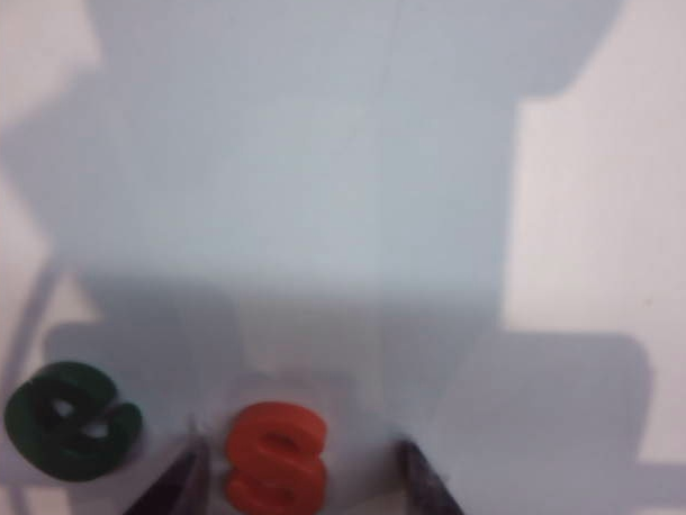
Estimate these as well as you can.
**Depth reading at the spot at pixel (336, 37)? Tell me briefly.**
The spot at pixel (336, 37) sits 8.3 cm from the camera.

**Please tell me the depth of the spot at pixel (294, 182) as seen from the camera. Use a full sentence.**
From the lens, the spot at pixel (294, 182) is about 9.0 cm away.

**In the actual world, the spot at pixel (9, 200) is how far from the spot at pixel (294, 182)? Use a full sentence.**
The spot at pixel (9, 200) and the spot at pixel (294, 182) sit about 5.2 cm from each other.

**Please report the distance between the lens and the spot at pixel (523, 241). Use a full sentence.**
The camera sees the spot at pixel (523, 241) at a depth of 9.1 cm.

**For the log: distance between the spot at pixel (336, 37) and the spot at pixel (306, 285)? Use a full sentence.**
The Euclidean distance from the spot at pixel (336, 37) to the spot at pixel (306, 285) measures 4.3 cm.

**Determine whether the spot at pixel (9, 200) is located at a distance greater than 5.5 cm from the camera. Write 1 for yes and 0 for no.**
1

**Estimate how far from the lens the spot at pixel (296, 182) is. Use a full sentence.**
Measured from the camera, the spot at pixel (296, 182) is 9.0 cm away.

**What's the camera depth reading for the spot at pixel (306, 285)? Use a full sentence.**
From the lens, the spot at pixel (306, 285) is about 9.6 cm away.

